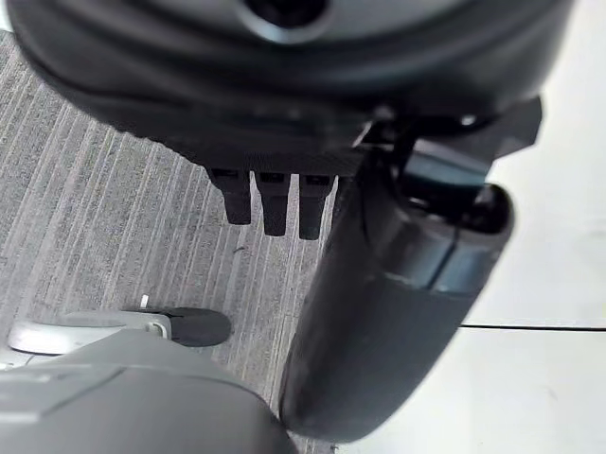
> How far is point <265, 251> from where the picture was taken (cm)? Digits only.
64.7
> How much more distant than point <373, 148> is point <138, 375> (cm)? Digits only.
8.0
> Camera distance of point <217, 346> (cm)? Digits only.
57.9
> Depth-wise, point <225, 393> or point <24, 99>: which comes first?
point <225, 393>
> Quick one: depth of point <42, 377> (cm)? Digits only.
13.6
